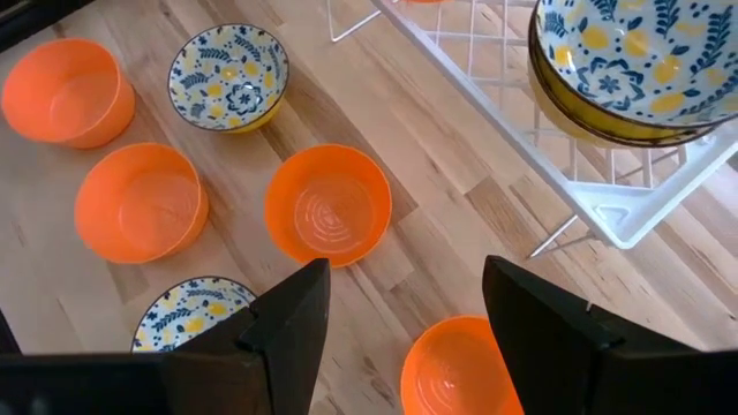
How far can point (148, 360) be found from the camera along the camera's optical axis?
1.39 inches

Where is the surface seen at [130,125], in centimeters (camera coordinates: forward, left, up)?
(42.7, 28.4, 9.7)

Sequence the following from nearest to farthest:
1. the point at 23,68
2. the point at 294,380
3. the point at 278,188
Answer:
the point at 294,380 < the point at 278,188 < the point at 23,68

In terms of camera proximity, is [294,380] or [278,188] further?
[278,188]

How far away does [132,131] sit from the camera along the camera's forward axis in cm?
42.5

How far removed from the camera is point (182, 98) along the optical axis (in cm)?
38.4

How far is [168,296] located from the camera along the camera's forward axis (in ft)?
1.082

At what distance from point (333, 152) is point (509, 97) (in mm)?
214

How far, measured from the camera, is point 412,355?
330 mm

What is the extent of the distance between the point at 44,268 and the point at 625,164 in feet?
2.081

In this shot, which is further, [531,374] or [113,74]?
[113,74]

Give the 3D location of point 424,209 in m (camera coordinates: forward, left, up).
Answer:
(0.399, -0.051, 0.000)

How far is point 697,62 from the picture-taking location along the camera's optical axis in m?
0.220

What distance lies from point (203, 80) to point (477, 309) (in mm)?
382

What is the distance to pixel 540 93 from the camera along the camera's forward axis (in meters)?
0.215

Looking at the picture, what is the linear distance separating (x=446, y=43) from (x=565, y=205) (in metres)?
0.232

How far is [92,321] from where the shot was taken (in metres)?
0.378

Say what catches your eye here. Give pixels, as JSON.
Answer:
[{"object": "white wire tray", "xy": [600, 189]}]
